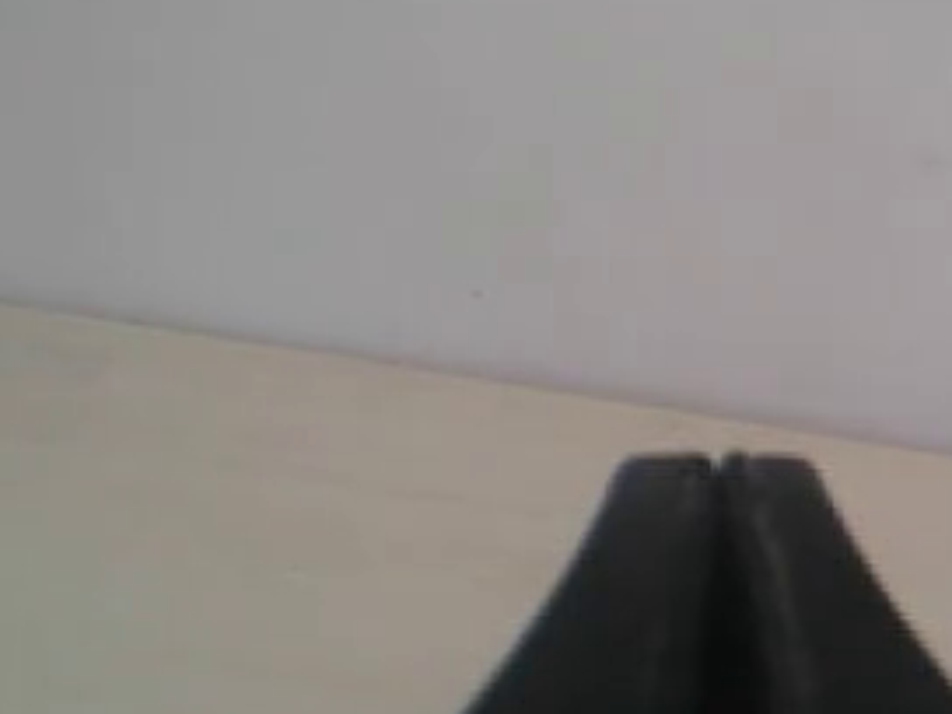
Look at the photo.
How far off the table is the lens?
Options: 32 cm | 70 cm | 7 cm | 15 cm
32 cm
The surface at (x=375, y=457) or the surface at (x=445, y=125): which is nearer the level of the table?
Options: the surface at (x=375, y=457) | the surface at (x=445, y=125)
the surface at (x=375, y=457)
